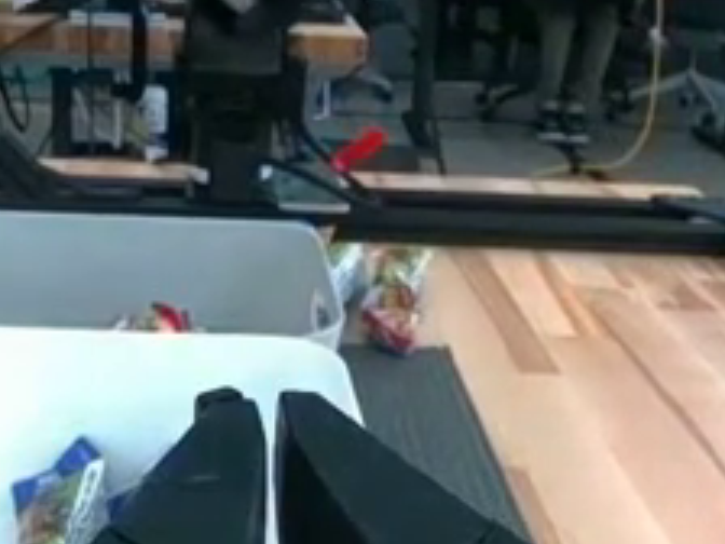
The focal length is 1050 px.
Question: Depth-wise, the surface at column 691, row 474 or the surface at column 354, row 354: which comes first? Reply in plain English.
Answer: the surface at column 691, row 474

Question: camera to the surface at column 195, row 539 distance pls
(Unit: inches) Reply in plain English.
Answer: Its depth is about 2.8 in.

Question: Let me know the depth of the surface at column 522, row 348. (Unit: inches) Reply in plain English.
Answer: It's 23.9 in away.

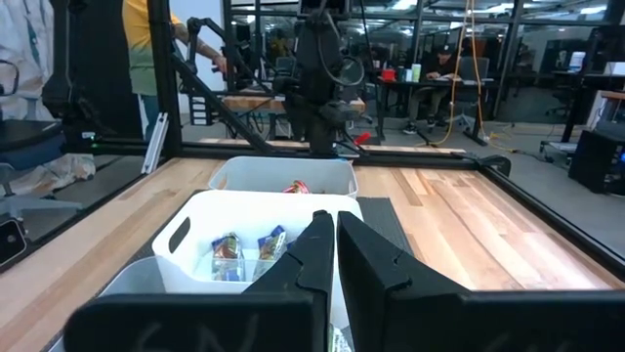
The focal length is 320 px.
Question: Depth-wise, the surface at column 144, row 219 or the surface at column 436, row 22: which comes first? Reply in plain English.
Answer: the surface at column 144, row 219

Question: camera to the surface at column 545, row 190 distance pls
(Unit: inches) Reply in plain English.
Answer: Its depth is about 109.1 in.

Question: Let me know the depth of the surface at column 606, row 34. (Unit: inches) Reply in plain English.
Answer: It's 120.8 in away.

